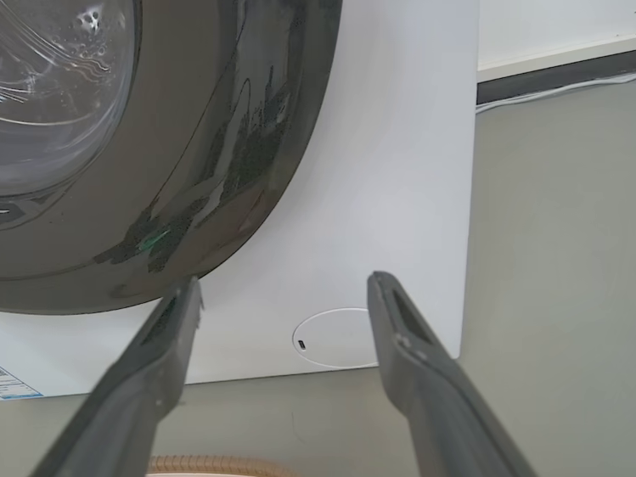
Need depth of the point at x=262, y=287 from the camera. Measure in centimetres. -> 33.4 cm
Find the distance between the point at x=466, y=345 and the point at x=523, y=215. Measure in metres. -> 0.223 m
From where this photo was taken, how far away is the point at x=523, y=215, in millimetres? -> 583 mm
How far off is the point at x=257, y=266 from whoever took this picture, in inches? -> 12.4 in
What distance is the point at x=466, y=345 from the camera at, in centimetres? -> 46.4 cm
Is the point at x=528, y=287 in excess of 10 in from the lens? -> yes
